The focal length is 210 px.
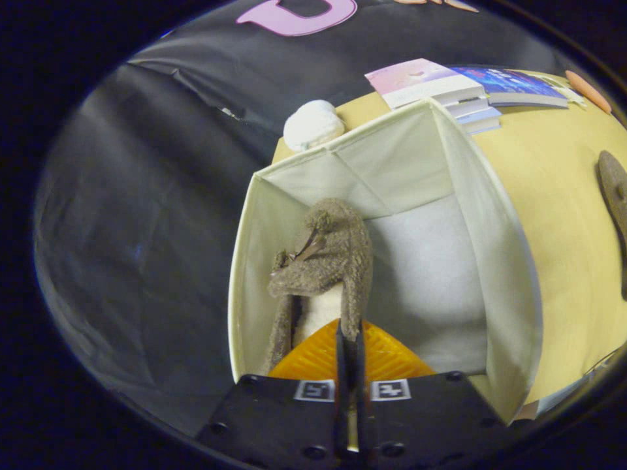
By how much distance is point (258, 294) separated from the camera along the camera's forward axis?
0.655 ft

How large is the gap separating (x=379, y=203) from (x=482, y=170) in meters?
0.176

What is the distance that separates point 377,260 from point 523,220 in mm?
215

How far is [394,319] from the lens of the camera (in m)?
0.239

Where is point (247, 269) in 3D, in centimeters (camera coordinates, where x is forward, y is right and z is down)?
(20.1, -6.5, 3.8)

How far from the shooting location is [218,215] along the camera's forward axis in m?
0.570

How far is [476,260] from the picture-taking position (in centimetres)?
19.4

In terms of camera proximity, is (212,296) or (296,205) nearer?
(296,205)

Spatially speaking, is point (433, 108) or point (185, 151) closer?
point (433, 108)

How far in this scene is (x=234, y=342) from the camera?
0.163 m

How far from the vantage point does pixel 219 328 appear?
19.21 inches

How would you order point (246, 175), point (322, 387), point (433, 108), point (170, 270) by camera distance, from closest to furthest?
1. point (322, 387)
2. point (433, 108)
3. point (170, 270)
4. point (246, 175)

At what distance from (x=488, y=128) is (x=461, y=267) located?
0.918 feet

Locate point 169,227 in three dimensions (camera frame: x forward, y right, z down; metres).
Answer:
(0.454, -0.369, -0.026)

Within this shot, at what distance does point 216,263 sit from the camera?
54.0cm

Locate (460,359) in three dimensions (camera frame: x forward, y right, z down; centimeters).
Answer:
(16.5, 16.4, 16.9)

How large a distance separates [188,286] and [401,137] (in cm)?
55.8

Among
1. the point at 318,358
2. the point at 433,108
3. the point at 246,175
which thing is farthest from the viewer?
the point at 246,175

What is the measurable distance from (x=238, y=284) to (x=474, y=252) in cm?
25.9

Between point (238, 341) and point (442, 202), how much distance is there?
0.301 m

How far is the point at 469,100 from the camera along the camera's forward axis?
0.196m

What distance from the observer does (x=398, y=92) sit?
255 millimetres
